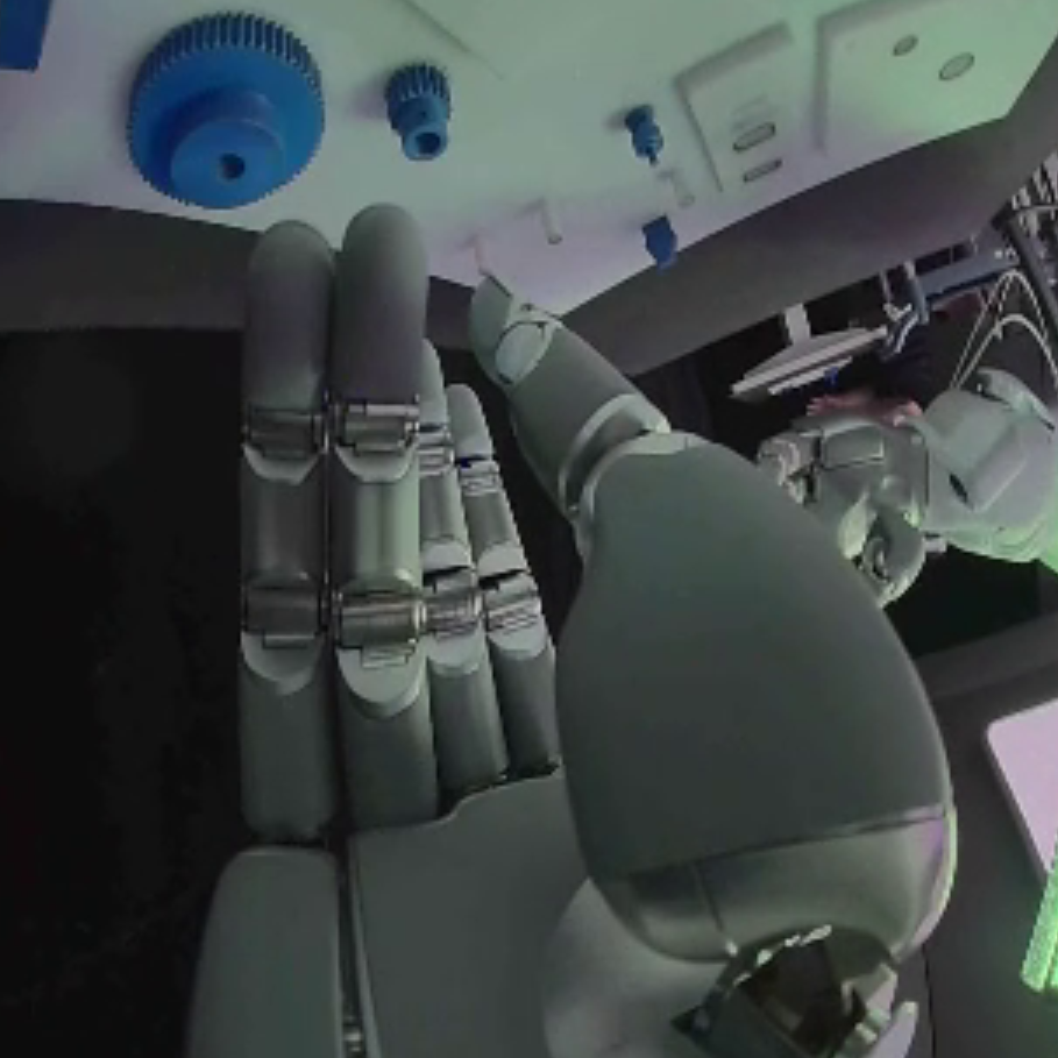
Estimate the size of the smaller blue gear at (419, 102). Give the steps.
True size: about 2.6 cm
Endpoints: (419, 64), (419, 158)
Size in pixels = 158 - 64 = 94 px
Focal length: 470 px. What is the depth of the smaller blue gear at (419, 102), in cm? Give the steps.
Distance = focal length * true size / size in pixels = 470 * 2.6 / 94 = 13.0 cm
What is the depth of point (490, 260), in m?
0.262
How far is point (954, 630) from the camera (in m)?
2.260
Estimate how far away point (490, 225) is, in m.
0.228
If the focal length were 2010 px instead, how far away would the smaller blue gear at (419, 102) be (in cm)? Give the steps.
Distance = focal length * true size / size in pixels = 2010 * 2.6 / 94 = 55.6 cm
